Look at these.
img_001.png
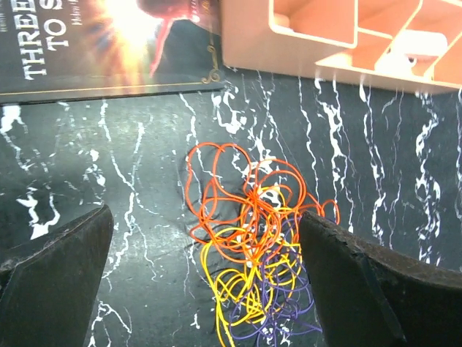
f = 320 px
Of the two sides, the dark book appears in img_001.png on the left.
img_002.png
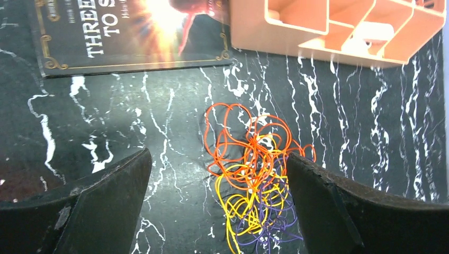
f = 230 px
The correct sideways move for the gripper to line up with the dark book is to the left.
